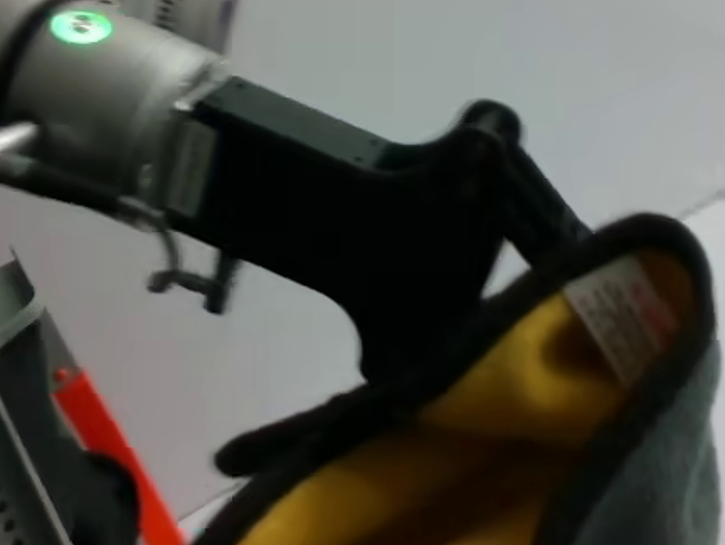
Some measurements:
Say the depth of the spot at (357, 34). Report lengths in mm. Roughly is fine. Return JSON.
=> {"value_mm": 718}
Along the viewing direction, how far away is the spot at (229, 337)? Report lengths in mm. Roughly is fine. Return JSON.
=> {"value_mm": 752}
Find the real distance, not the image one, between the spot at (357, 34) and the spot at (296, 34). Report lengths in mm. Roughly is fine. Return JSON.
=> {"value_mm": 47}
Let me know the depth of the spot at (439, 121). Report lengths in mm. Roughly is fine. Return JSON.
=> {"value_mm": 782}
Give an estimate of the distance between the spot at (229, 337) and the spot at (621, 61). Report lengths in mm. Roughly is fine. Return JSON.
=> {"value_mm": 408}
